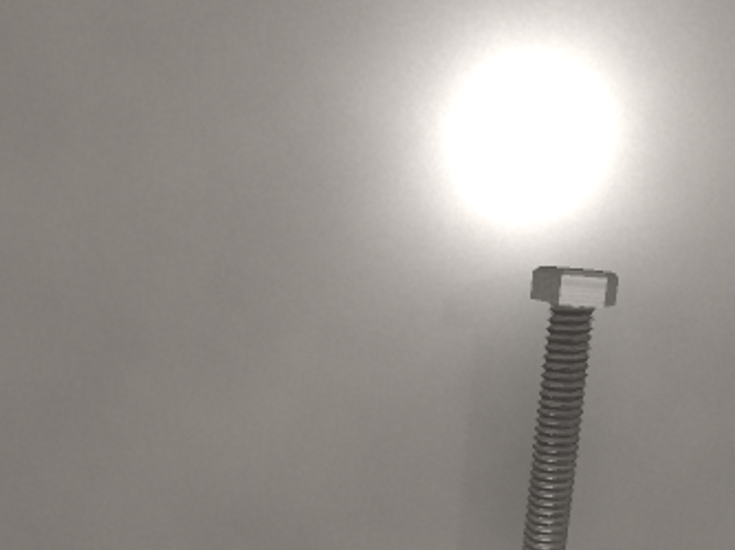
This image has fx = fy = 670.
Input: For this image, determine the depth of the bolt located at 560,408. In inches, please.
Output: 4.2 in
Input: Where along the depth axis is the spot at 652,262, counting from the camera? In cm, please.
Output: 11.3 cm
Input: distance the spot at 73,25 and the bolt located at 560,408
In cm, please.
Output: 10.0 cm
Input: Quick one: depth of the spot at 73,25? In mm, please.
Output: 120 mm
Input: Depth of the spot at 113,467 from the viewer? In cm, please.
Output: 12.4 cm
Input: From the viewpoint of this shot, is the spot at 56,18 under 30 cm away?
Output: yes
